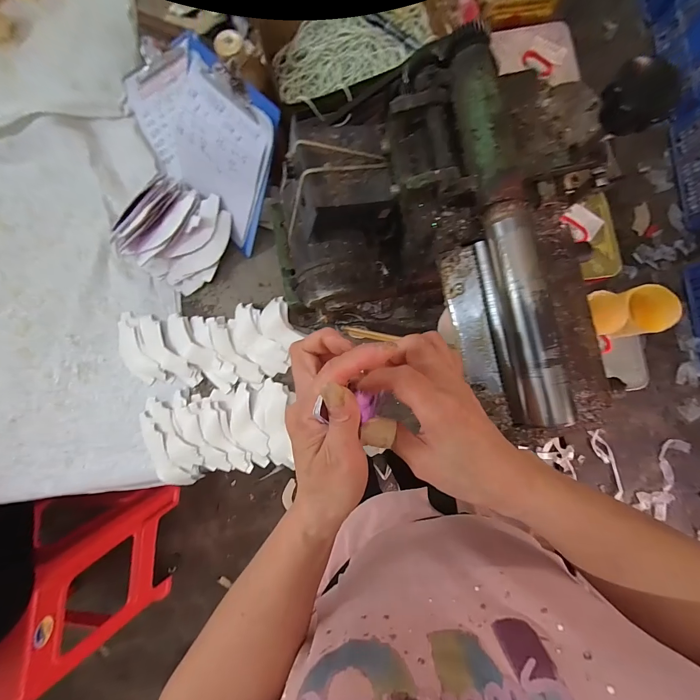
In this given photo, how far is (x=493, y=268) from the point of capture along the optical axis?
277 mm

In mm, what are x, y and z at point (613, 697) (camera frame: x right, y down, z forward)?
(114, 150, 145)

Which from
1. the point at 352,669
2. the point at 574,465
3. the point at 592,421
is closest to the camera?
the point at 352,669

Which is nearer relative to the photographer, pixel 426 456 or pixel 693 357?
pixel 426 456

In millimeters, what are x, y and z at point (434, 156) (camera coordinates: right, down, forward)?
(75, -171, 296)

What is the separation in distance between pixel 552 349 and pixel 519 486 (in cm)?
11.1

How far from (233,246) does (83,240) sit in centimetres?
25.2

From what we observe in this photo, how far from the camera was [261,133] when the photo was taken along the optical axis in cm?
39.9

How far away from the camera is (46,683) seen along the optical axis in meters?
0.746

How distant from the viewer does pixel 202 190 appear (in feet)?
1.685

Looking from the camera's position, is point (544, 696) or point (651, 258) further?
point (651, 258)

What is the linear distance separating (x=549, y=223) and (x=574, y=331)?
100mm

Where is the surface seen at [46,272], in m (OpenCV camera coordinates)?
(-0.506, -0.129, 0.562)

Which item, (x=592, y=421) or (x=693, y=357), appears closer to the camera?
(x=592, y=421)

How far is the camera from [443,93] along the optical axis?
0.951 ft

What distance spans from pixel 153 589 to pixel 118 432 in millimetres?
873

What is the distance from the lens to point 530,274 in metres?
0.262

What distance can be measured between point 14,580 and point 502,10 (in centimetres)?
181.8

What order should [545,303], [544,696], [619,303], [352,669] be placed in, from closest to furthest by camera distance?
[544,696]
[352,669]
[545,303]
[619,303]

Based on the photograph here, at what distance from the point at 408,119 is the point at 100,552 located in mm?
1167

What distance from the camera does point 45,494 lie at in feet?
1.714

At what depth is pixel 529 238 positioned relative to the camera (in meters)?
0.269

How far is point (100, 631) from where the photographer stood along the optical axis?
0.895m
